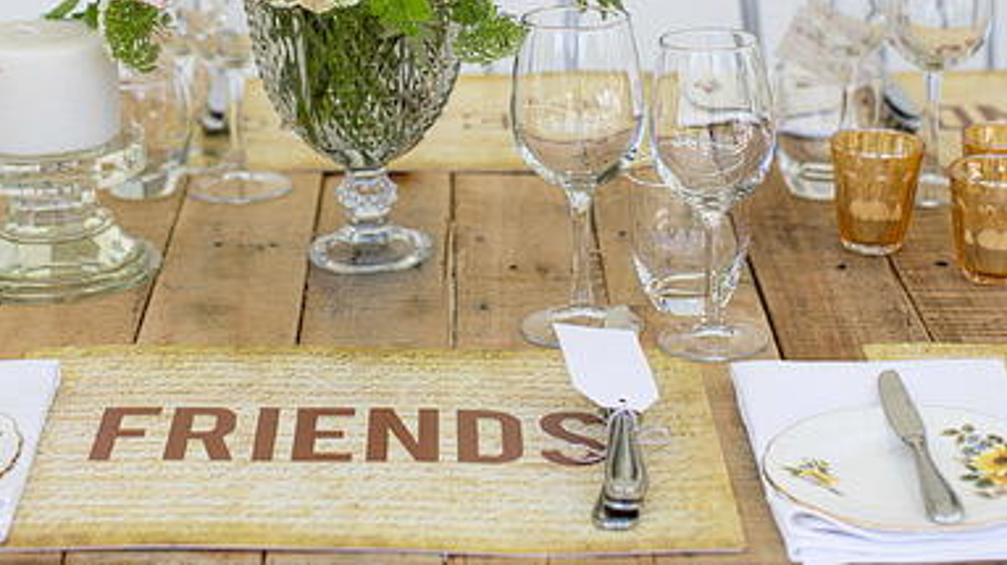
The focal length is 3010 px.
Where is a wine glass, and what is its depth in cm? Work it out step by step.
Position in the image: (577, 135)
Opposite edges: (577, 9), (579, 324)
Apparent span = sqrt((579 - 577)**2 + (324 - 9)**2) = 315 px
Physical span ~ 19.6 cm
Distance from the camera = focal length * physical span / apparent span = 3010 * 19.6 / 315 = 187.3 cm
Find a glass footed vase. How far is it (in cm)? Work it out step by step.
Position in the image: (358, 114)
Opposite edges: (337, 9), (390, 271)
Apparent span = sqrt((390 - 337)**2 + (271 - 9)**2) = 267 px
Physical span ~ 17.7 cm
Distance from the camera = focal length * physical span / apparent span = 3010 * 17.7 / 267 = 199.5 cm
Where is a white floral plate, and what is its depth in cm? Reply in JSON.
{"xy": [887, 476], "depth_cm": 168.0}
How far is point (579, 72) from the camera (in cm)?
186.5
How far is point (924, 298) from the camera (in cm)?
196.4
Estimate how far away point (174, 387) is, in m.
1.813
